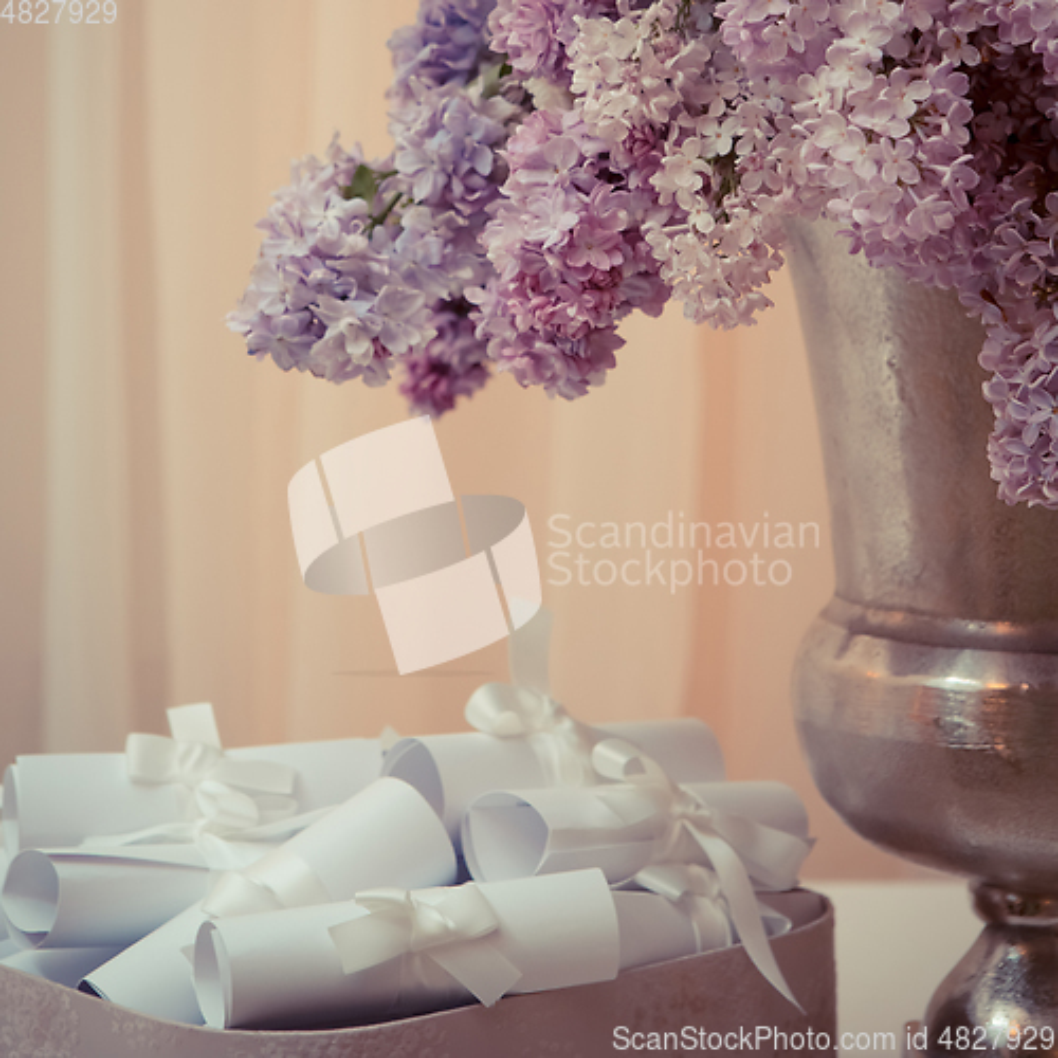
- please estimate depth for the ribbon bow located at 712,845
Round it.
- 94 cm
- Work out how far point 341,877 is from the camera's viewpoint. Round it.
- 88 cm
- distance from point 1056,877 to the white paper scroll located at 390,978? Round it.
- 33 cm
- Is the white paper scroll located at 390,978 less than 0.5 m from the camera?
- No
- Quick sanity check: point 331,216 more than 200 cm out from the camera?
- No
